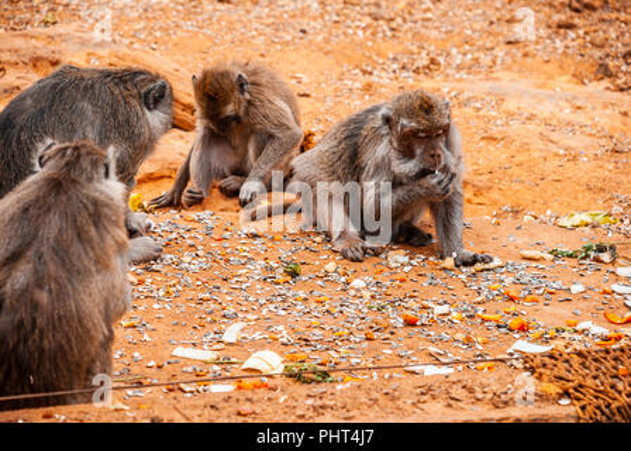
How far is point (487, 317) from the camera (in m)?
5.871
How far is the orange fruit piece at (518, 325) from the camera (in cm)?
570.3
